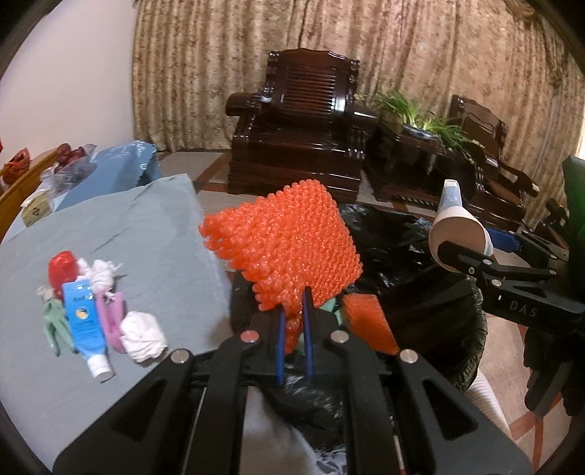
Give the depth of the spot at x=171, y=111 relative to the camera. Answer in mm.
1746 millimetres.
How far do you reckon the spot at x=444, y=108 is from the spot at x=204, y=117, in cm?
225.6 centimetres.
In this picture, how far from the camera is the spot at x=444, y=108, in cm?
142.5 centimetres.
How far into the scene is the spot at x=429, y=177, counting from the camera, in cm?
169.0 centimetres.
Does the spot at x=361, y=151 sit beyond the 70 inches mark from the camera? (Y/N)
N.
